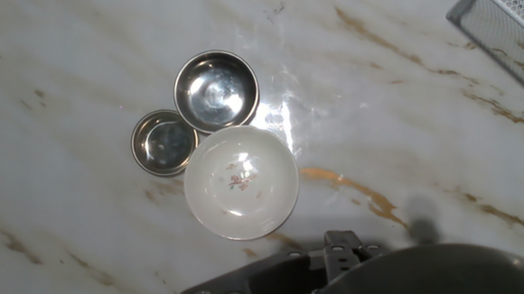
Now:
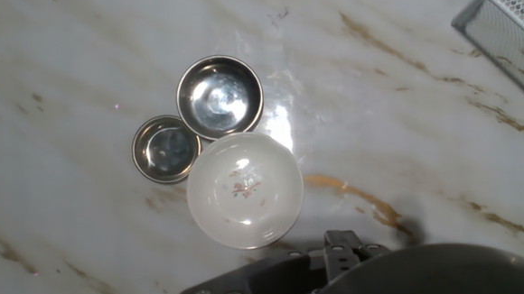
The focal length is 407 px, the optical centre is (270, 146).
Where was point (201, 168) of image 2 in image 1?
[198, 161]
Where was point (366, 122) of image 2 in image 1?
[361, 115]
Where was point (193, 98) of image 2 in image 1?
[191, 93]
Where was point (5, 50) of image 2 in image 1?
[9, 48]
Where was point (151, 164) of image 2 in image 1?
[150, 157]
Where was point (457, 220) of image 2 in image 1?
[452, 212]
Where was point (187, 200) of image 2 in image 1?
[185, 193]
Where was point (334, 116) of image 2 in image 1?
[330, 110]
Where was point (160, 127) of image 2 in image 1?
[158, 121]
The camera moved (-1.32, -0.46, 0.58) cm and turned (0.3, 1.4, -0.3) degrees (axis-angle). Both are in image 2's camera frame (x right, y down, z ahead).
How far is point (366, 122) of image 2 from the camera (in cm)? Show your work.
Same point in image 1: (361, 115)
Lens distortion: small
Without the rotation = (361, 115) rotated by (-0.3, -1.4, 0.3) degrees = (351, 118)
Shift in x = 351 - 366 = -15 px
Pixels from centre = 351 - 270 = 81 px
Depth = (focal length * move right - pixels from centre * move ahead) / shift = (407 * (-1.32) - 81 * 0.58) / (-15) = (-537.24 - 46.98) / (-15) = -584.22 / (-15) = 38.9 cm
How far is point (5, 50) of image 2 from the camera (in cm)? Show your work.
Same point in image 1: (9, 48)
Lens distortion: small
Without the rotation = (9, 48) rotated by (-0.3, -1.4, 0.3) degrees = (-4, 47)
Shift in x = -4 - 5 = -9 px, too small to triangulate
Depth by eye ~ 38.6 cm
